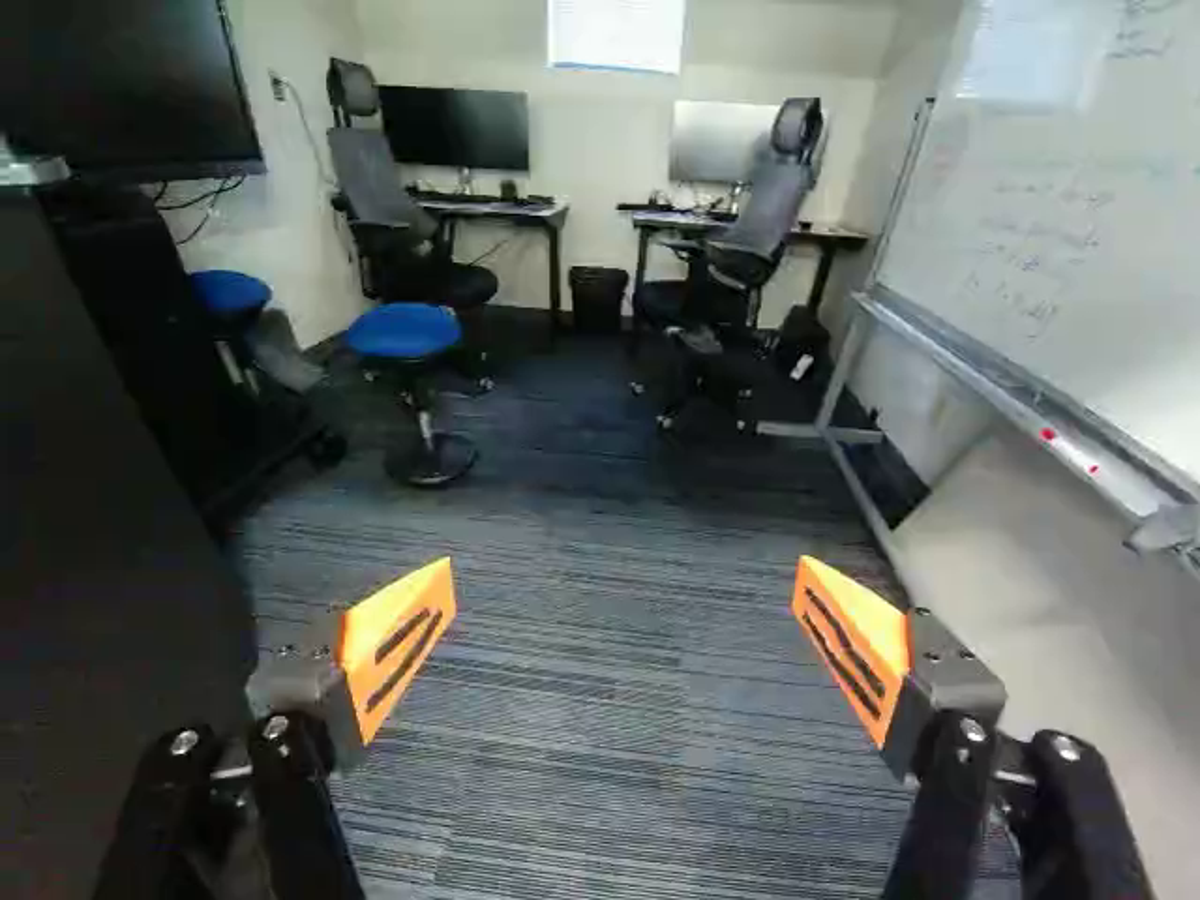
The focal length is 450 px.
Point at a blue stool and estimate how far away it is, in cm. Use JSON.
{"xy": [398, 338], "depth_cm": 133.5}
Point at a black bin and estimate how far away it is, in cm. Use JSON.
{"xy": [597, 289], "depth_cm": 291.7}
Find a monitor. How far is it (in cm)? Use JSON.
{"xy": [439, 126], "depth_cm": 250.3}
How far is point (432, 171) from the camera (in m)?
2.82
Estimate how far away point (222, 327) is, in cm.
158.2
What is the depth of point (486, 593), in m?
1.26
